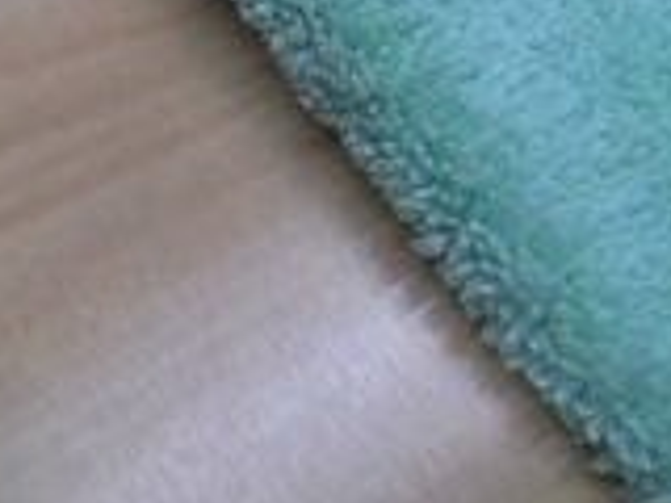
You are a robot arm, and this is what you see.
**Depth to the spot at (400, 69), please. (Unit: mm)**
107 mm

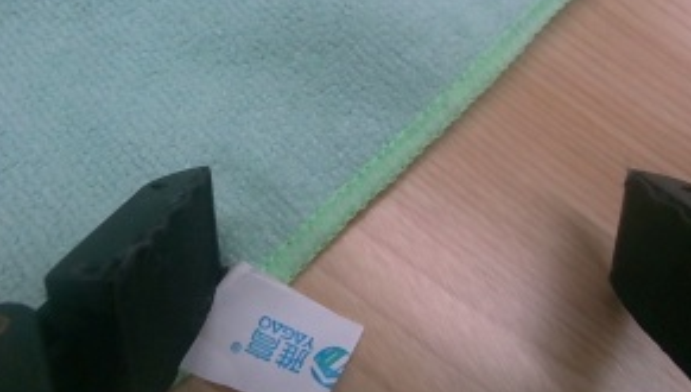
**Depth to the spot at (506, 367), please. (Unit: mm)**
97 mm

